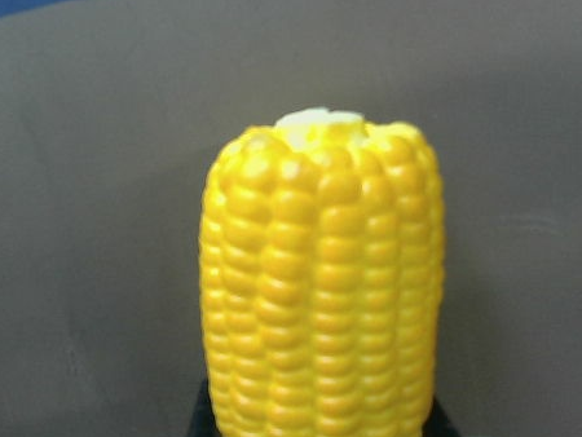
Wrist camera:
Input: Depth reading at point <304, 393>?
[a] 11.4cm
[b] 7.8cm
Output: a
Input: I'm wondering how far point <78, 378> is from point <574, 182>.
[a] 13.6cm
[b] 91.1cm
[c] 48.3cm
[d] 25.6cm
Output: a
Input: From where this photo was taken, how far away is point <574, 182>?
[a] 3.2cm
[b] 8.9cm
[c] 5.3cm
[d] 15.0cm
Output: d
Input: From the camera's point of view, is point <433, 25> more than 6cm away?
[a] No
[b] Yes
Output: b
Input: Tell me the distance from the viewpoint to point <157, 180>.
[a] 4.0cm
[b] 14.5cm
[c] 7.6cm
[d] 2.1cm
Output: b
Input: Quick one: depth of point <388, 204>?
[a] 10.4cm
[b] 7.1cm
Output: a
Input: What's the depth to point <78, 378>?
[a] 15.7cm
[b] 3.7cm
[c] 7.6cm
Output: a
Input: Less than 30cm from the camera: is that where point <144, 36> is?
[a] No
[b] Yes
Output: b
